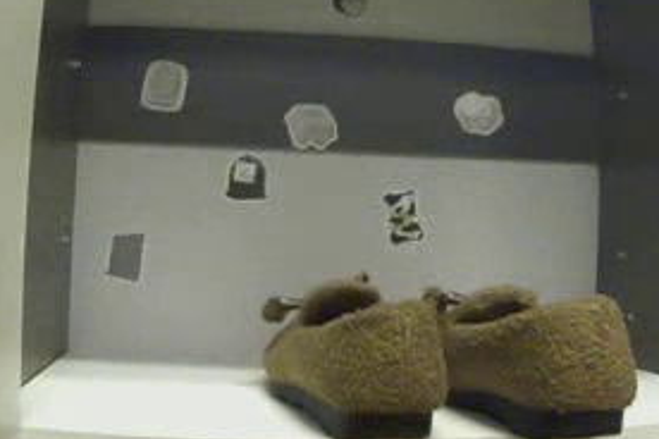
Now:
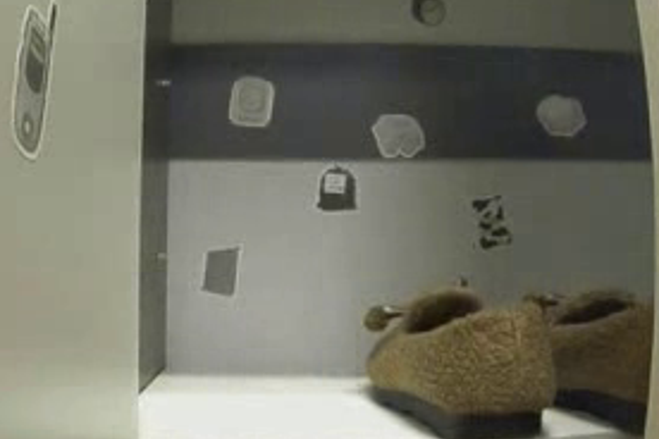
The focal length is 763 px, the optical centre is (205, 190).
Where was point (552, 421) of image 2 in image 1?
[442, 422]
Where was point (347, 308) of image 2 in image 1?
[248, 299]
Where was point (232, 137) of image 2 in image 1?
[143, 121]
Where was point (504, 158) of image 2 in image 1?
[419, 154]
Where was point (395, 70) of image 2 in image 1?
[313, 60]
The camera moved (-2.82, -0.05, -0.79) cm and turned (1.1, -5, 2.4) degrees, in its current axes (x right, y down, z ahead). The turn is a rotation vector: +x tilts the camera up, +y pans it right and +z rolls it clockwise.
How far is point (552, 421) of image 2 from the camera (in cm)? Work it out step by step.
In image 1: (442, 422)
Lens distortion: too large to triangulate
Depth by eye ≈ 47.6 cm
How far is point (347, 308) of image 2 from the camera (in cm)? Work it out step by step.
In image 1: (248, 299)
Lens distortion: too large to triangulate
Depth by eye ≈ 77.7 cm
